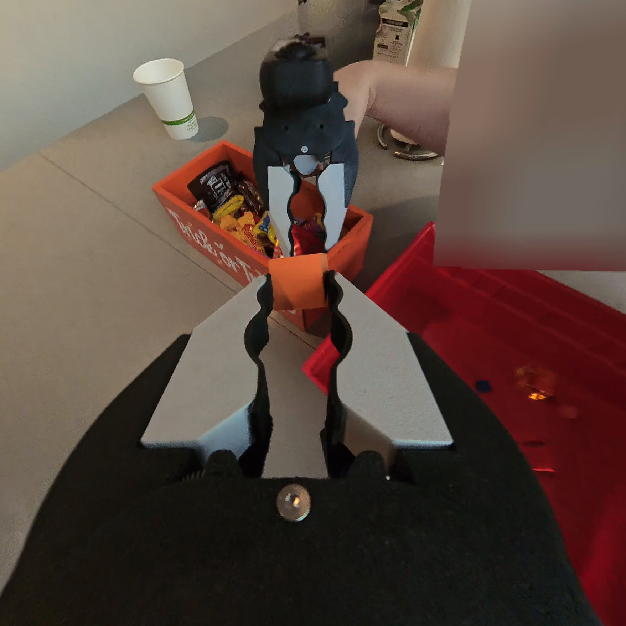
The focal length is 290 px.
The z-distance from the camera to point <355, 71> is 28.9 centimetres.
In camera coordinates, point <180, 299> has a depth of 39.2 centimetres.
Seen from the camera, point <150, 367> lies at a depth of 8.2 centimetres.
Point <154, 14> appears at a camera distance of 105.5 centimetres.
